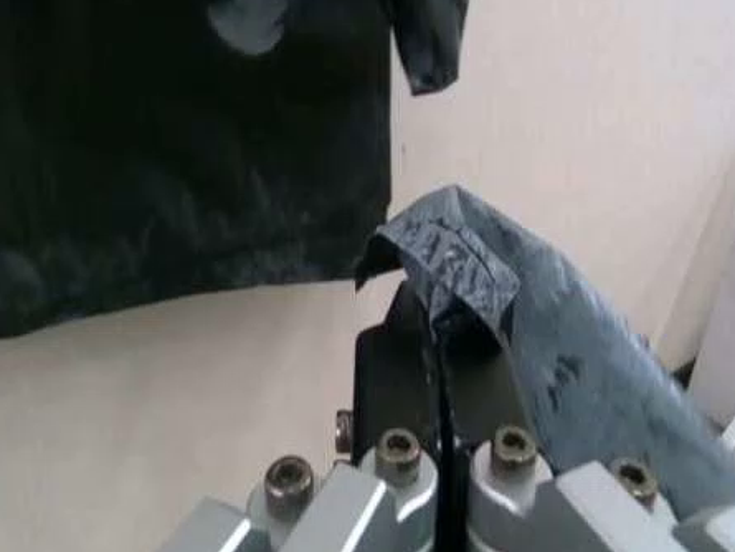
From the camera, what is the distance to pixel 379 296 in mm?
503

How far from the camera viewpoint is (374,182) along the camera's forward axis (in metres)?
0.386

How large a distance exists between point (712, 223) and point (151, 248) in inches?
34.56

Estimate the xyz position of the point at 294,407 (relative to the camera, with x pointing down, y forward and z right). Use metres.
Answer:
(0.091, 0.491, -0.067)

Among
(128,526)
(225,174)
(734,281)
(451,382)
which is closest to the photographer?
(451,382)

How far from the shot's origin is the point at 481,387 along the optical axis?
103 millimetres

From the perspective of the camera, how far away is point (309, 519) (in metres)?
0.072

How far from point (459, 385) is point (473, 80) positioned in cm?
42.2

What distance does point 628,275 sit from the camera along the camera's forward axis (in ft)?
2.503

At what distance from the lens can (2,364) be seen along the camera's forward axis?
0.339 meters

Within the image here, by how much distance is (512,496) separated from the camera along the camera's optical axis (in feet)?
0.270

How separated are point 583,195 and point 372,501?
630 mm

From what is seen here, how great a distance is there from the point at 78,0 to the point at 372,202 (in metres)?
0.201

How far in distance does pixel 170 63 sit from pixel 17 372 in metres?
0.188

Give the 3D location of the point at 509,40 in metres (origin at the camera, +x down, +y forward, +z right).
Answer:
(-0.163, 0.500, 0.132)

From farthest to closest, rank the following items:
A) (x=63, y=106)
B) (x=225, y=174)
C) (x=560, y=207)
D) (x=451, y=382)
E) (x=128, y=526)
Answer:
1. (x=560, y=207)
2. (x=128, y=526)
3. (x=225, y=174)
4. (x=63, y=106)
5. (x=451, y=382)

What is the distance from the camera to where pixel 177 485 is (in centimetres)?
44.4

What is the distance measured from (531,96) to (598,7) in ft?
0.340

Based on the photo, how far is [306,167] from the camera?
355 millimetres

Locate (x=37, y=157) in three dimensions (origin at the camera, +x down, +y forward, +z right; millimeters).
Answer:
(-44, 271, -166)

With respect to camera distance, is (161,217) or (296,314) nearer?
(161,217)

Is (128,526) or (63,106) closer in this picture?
(63,106)

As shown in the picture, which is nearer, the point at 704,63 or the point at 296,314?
the point at 296,314
